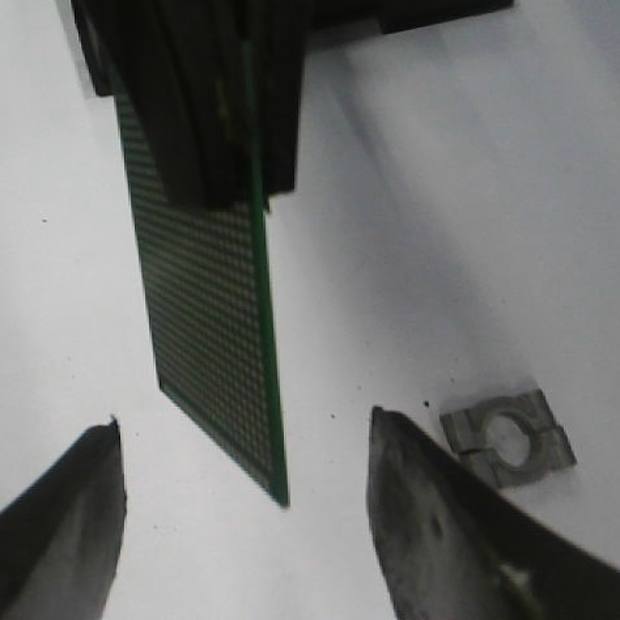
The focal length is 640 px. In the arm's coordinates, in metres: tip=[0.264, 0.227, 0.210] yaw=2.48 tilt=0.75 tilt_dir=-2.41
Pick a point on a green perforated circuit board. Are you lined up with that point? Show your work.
Green perforated circuit board: pixel (202, 257)
Going straight down, the gripper lands at: (240, 474)
Error right in the picture ~ -0.009 m
Error up in the picture ~ 0.040 m
Picture right, in the arm's axes = (cos(yaw), sin(yaw)) = (cos(2.48), sin(2.48)) = (-0.789, 0.614)
Picture up, in the arm's axes = (-sin(yaw), cos(yaw)) = (-0.614, -0.789)
Move = error right * picture right + error up * picture up = -0.009 * (-0.789, 0.614) + 0.040 * (-0.614, -0.789) = (-0.017, -0.037) m
Goal = tip + move = (0.264, 0.227) + (-0.017, -0.037) = (0.247, 0.190) m
Length of the move = sqrt((-0.017)**2 + (-0.037)**2) = 0.041 m
Lined up (within 0.02 m)? 0.041 >= 0.02, so no
